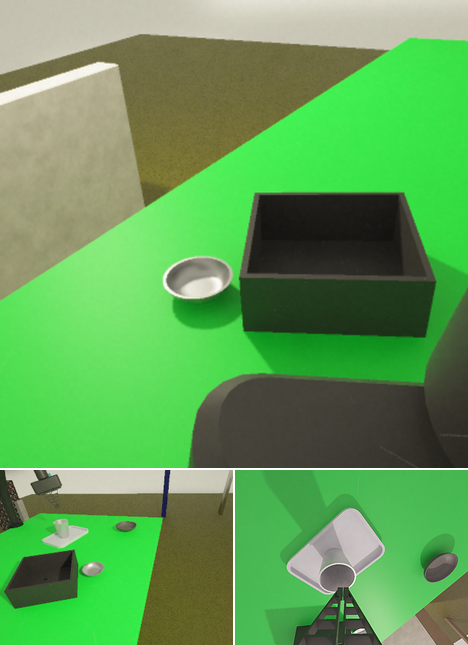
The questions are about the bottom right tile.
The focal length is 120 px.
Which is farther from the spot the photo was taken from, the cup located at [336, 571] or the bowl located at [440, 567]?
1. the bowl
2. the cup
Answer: 1
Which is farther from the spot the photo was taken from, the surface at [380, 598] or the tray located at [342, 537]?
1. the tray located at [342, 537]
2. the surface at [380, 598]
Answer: 2
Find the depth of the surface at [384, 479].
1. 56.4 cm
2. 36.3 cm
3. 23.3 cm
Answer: 3
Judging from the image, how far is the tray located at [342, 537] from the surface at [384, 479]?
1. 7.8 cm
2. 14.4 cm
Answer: 2
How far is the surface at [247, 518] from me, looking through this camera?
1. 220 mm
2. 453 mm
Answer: 1
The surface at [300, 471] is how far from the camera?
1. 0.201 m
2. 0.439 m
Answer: 1
